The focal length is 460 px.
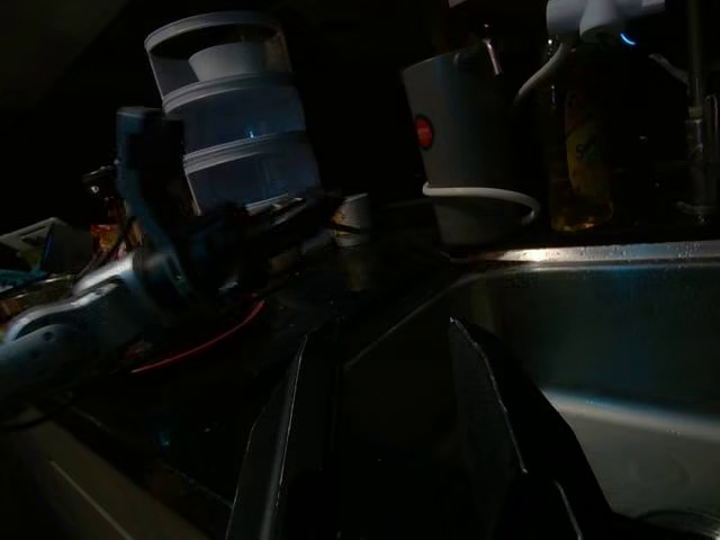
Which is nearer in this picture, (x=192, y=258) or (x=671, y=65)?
(x=192, y=258)

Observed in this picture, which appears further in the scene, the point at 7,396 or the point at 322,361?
the point at 7,396

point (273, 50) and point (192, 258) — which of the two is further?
point (273, 50)

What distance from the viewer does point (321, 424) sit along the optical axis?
0.07 metres

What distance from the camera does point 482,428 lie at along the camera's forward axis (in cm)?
8.0

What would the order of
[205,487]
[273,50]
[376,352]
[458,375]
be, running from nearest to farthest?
[458,375] < [205,487] < [376,352] < [273,50]

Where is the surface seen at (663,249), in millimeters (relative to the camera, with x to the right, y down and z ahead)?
(298, -10, 445)

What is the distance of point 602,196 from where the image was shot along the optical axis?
1.677 feet

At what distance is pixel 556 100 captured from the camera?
1.592 feet

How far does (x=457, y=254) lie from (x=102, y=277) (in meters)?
0.41

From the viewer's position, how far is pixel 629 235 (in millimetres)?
479

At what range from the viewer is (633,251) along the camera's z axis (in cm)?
46.0

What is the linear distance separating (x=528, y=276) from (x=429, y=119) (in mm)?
219

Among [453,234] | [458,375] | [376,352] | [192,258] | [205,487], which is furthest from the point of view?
[453,234]

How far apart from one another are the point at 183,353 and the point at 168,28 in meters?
0.55

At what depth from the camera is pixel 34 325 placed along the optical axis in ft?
0.95

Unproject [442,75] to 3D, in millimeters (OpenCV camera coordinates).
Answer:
(95, -211, 522)

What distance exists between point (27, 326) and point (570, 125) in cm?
51.8

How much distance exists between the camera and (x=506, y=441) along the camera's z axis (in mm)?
71

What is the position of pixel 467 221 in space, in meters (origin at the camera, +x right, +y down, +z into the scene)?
(0.135, -0.049, 0.571)

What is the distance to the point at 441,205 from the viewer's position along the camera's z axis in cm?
58.6

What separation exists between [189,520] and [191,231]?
0.17 meters

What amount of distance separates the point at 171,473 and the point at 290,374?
0.22 metres
